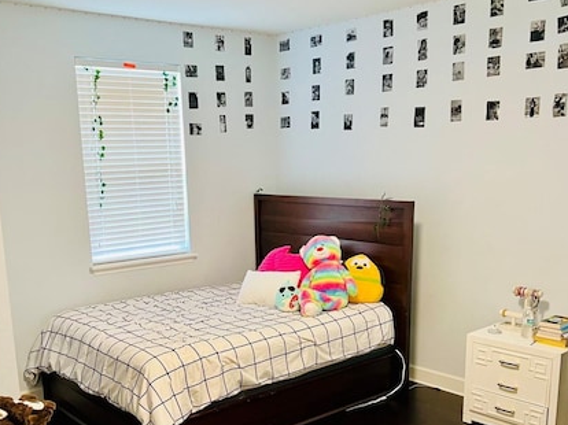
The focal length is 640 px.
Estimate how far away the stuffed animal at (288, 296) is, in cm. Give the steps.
Opposite edges: (287, 284), (287, 312)
Real size ≈ 16.9 cm
Size in pixels = 312 - 284 = 28 px
Distance = focal length · real size / size in pixels = 640 · 16.9 / 28 = 386.3 cm
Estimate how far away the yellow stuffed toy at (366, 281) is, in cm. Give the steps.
Opposite edges: (362, 253), (362, 303)
Real size ≈ 31.2 cm
Size in pixels = 303 - 253 = 50 px
Distance = focal length · real size / size in pixels = 640 · 31.2 / 50 = 399.4 cm
